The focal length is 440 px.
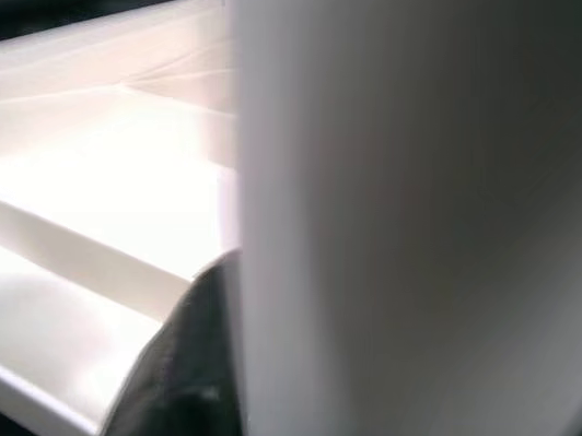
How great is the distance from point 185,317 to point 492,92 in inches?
2.03

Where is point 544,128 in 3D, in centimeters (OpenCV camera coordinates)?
(2.7, -1.0, 4.6)

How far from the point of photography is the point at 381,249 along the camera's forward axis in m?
0.053

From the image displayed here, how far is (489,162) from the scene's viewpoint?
0.048 metres

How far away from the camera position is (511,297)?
54mm

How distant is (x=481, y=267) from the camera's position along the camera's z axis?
5.3 cm

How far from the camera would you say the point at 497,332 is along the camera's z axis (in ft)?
0.184

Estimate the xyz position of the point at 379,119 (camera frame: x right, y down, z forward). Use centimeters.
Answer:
(1.0, -1.1, 4.8)

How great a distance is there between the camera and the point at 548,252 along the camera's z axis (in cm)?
5.2

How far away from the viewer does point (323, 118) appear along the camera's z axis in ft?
0.158

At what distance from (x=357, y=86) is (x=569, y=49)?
21 millimetres

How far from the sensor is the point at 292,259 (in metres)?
0.058

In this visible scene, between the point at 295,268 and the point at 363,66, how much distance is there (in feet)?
0.088

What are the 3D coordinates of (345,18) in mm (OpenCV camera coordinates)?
(5, -20, 43)

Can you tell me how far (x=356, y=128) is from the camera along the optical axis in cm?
4.8

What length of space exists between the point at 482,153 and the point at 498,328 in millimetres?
24
